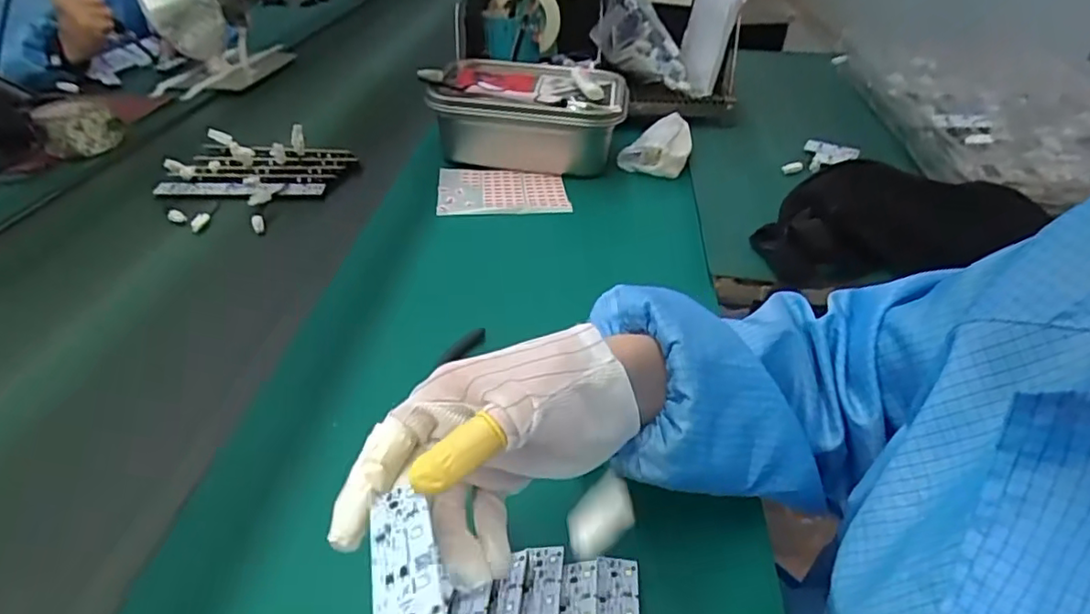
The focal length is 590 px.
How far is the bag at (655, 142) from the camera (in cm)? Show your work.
Edges: (618, 153), (690, 153)
True span ≈ 9.3 cm
Span in pixels = 690 - 618 = 72 px
Depth = focal length × true span / span in pixels = 590 × 9.3 / 72 = 76.2 cm
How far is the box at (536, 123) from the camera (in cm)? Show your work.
Edges: (424, 96), (626, 116)
True span ≈ 26.1 cm
Span in pixels = √((626 - 424)² + (116 - 96)²) = 203 px
Depth = focal length × true span / span in pixels = 590 × 26.1 / 203 = 75.9 cm
